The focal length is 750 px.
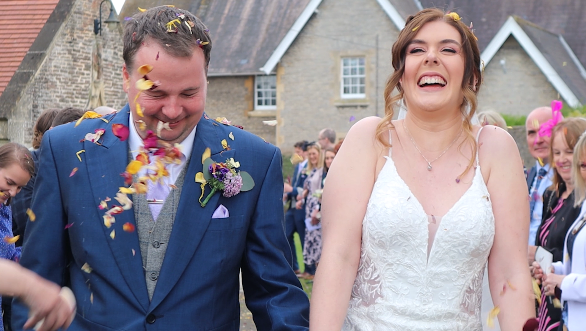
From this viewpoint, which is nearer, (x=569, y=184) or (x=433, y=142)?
(x=433, y=142)

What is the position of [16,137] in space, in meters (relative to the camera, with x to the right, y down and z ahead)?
(-6.90, -0.70, 18.78)

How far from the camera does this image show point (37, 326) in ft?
8.70

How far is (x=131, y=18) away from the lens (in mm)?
3262

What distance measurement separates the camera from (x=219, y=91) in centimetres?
2988

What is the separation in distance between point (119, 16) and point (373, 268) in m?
27.1

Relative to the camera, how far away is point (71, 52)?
20703 millimetres

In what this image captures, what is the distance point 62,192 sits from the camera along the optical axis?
10.6ft

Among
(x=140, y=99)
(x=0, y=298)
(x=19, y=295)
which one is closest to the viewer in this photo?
(x=19, y=295)

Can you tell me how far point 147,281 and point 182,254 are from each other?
0.62ft

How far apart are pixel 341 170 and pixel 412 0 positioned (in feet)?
85.3

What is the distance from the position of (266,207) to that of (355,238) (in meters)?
0.51

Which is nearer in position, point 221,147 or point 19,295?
point 19,295

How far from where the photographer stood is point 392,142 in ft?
12.7

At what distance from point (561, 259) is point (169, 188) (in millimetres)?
3635

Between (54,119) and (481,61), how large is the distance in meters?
3.81

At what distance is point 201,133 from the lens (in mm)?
3455

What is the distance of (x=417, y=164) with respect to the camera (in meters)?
3.79

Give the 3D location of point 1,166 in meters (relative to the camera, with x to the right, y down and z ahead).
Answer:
(-2.16, 0.01, 5.58)

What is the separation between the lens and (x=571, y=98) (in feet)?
75.5

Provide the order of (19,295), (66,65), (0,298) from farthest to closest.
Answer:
(66,65)
(0,298)
(19,295)

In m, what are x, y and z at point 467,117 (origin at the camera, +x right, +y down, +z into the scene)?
(0.89, -0.24, 3.83)

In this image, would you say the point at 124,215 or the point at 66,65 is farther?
the point at 66,65
